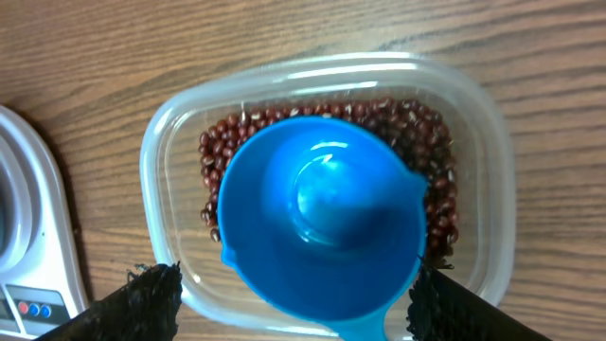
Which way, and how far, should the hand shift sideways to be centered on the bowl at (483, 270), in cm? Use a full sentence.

Measured left/right from the fingertips, the bowl at (483, 270) sits 7.0 cm right.

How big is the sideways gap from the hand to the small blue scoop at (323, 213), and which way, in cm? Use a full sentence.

Centering the tool tip on the small blue scoop at (323, 213) calls for a sideways translation of 1.2 cm right.

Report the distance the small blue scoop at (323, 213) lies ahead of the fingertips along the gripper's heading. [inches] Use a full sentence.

Ignoring sideways offset, the small blue scoop at (323, 213) is ahead of the fingertips along the gripper's axis by 2.6 in.

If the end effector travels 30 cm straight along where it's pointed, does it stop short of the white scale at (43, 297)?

no

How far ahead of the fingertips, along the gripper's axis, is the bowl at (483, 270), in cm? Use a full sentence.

Looking down the gripper's axis, the fingertips are behind the bowl at (483, 270) by 1.9 cm.

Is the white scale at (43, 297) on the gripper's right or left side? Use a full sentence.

In this image, the white scale at (43, 297) sits on the gripper's left.

